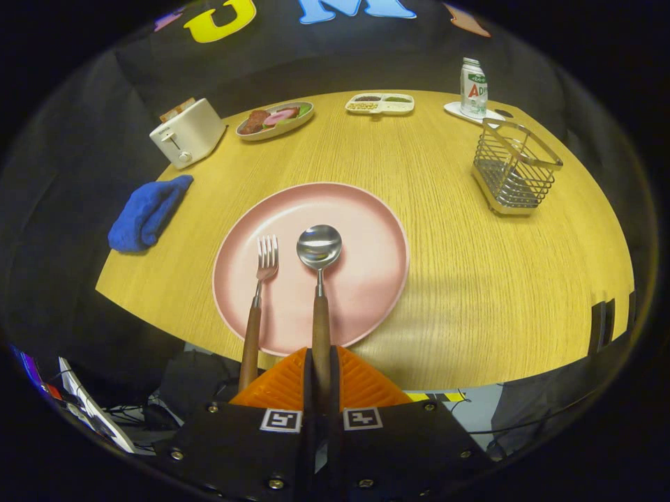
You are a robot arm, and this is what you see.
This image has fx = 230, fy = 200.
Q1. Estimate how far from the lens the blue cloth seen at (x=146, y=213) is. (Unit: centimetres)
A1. The distance from the camera to the blue cloth seen at (x=146, y=213) comes out to 31.1 cm.

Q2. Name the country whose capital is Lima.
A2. Peru

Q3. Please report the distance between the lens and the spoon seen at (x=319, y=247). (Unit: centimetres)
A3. In camera coordinates, the spoon seen at (x=319, y=247) has a depth of 21.4 cm.

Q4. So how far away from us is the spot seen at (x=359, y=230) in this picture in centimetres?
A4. The spot seen at (x=359, y=230) has a depth from the camera of 24.1 cm.

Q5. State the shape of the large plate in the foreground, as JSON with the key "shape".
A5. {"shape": "round"}

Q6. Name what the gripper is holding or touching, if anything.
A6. a spoon, by its handle

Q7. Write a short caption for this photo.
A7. Robot gripper at a table set for a meal

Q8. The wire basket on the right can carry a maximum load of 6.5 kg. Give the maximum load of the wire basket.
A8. 6.5 kg

